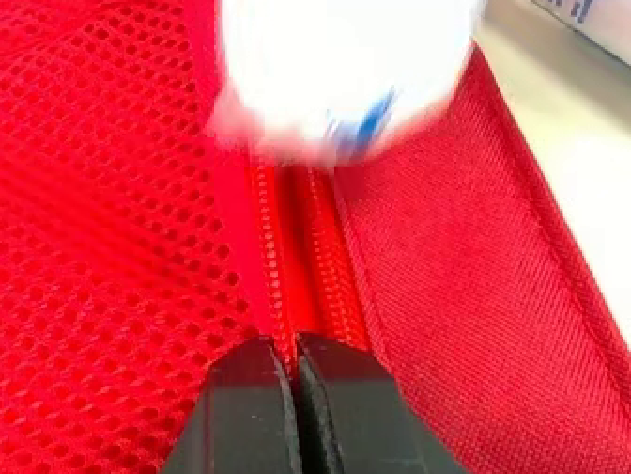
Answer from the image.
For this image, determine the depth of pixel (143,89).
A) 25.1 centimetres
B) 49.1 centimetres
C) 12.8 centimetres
C) 12.8 centimetres

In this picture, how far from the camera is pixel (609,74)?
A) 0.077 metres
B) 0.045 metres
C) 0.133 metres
C) 0.133 metres

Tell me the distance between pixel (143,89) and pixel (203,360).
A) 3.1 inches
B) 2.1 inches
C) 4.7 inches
B) 2.1 inches

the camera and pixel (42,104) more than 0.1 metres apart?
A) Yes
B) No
A) Yes

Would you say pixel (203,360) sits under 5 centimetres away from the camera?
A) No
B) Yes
A) No

